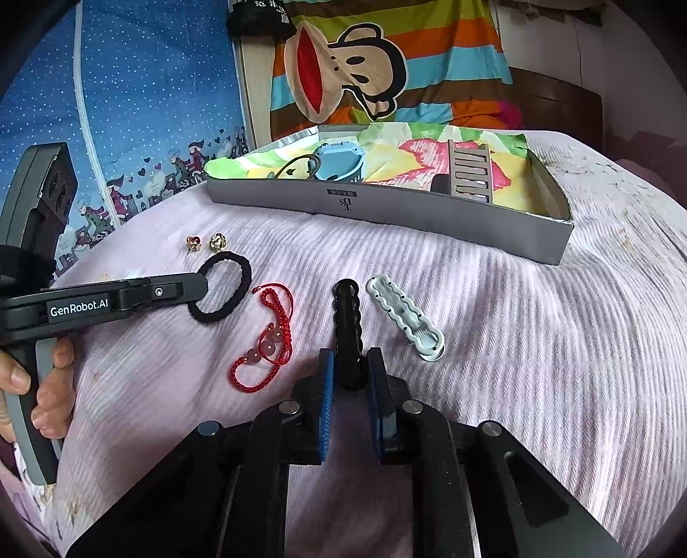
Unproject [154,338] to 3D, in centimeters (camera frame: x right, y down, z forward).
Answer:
(-11.2, 2.9, 12.3)

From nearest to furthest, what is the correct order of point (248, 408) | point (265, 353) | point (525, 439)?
point (525, 439) < point (248, 408) < point (265, 353)

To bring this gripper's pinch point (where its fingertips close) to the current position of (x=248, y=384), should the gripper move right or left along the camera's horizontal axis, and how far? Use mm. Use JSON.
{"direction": "left", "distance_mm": 46}

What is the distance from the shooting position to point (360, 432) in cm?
9.1

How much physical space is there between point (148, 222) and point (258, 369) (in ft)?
0.740

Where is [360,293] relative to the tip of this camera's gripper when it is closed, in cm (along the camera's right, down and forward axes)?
(0.7, -3.4, 0.7)

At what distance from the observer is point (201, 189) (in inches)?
11.03

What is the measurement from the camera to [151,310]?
0.138m

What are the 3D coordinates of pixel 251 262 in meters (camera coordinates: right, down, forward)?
(-0.062, -0.018, 0.167)

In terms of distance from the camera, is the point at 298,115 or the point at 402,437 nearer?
the point at 402,437

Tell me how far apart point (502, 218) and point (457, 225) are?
0.030 metres

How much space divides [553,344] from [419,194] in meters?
0.115

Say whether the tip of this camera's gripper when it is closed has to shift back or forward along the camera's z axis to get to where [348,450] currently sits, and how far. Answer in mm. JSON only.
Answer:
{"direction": "back", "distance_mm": 44}

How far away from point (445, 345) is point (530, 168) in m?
0.288

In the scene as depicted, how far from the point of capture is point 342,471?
0.079m

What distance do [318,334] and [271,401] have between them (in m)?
0.040

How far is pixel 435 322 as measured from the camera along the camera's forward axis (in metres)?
0.114

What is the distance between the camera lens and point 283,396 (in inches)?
4.19

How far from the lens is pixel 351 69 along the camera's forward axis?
104.0cm

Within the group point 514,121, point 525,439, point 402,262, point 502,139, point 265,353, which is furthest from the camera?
point 514,121

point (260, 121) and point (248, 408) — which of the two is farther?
point (260, 121)

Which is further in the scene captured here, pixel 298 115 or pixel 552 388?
pixel 298 115

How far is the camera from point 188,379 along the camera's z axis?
10.9cm

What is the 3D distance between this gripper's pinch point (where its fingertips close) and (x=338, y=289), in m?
0.038

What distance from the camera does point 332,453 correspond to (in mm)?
85

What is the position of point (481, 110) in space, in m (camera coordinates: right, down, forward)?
(0.654, -0.857, 0.922)

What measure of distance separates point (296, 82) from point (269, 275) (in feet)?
4.699
